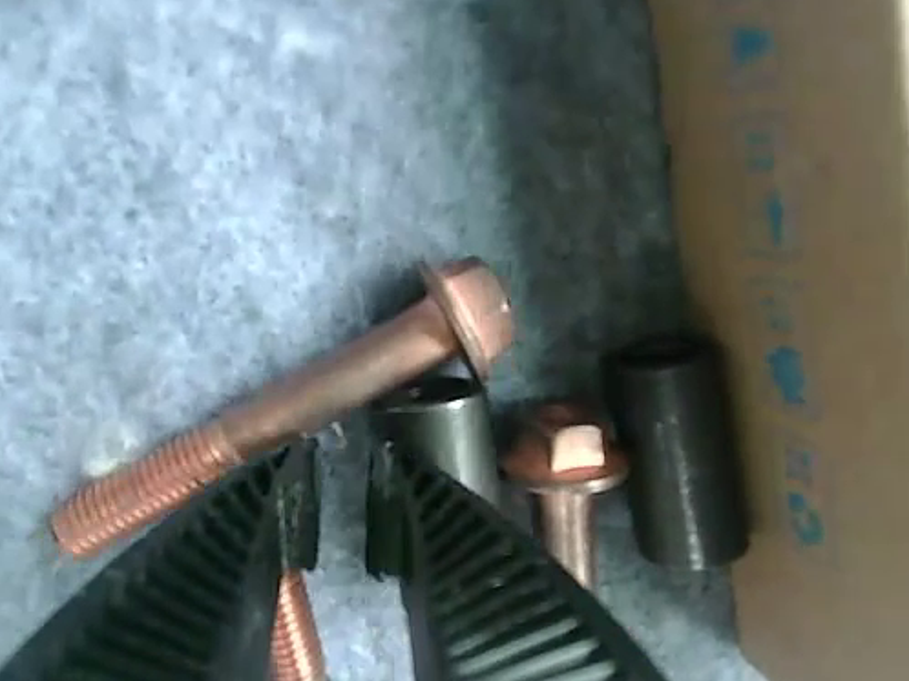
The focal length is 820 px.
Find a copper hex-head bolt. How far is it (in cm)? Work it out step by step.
Location: (561, 459)
Edge pixels: (537, 512), (627, 463)
Size in the image = √((627 - 537)² + (512 - 463)²) = 102 px
Real size ≈ 1.6 cm
Depth = focal length × real size / size in the image = 820 × 1.6 / 102 = 12.9 cm
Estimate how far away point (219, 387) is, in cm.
12.7
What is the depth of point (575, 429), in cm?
12.3
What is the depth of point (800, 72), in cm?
9.8
